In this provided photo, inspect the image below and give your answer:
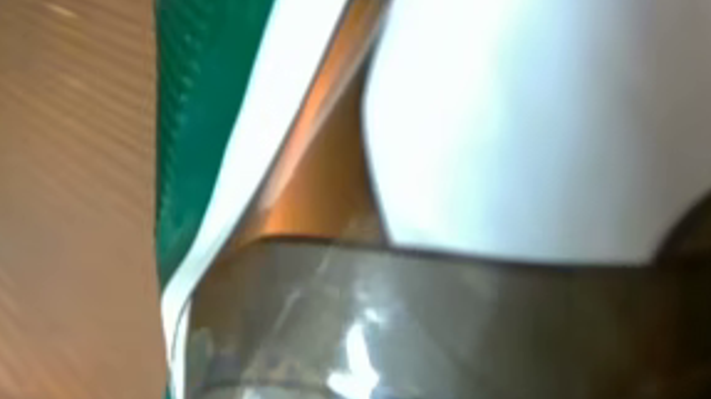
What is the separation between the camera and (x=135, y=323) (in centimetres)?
19.4

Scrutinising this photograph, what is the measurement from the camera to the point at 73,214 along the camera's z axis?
8.25 inches

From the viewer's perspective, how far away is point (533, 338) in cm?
5.8

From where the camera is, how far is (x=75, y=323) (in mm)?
219

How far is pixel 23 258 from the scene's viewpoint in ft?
0.779

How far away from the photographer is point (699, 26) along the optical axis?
6.0 centimetres

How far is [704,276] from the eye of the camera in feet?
0.194

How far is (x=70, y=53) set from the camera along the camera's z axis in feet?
0.647

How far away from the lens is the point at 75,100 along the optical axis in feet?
0.652
